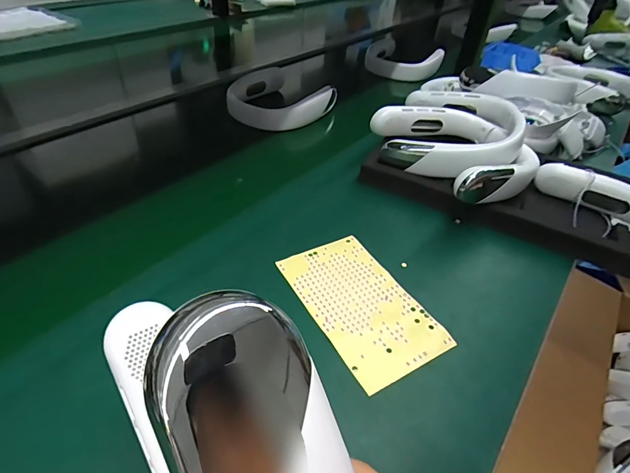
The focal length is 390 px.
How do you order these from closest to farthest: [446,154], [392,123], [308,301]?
1. [308,301]
2. [446,154]
3. [392,123]

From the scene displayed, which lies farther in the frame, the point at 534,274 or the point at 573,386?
the point at 573,386

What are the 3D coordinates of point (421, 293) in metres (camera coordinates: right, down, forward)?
(0.122, 0.065, 0.451)

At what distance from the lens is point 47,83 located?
4.556 feet

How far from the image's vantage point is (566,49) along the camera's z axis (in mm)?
1233

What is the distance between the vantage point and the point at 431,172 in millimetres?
572

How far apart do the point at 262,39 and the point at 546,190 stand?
1.975 meters

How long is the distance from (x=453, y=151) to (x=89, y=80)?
5.074ft

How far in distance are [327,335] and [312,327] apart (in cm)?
1.8

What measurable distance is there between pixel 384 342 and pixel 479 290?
0.151m

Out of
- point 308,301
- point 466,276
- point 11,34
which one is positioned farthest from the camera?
point 11,34

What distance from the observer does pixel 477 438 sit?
1.116 feet

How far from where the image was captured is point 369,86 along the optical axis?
107.8cm

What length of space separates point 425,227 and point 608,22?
3.994ft

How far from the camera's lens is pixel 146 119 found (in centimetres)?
173.6

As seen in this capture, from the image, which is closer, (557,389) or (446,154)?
(446,154)

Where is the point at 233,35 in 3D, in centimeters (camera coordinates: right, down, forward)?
(-50.3, -123.6, 237.1)

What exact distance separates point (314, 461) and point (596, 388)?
2.797ft

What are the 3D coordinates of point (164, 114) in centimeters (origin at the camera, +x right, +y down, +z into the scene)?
(-69.3, -55.9, 176.0)

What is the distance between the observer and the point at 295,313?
41.2cm

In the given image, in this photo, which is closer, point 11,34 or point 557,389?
point 557,389

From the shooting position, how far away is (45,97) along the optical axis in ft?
4.589

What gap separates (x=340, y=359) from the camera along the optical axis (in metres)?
0.377
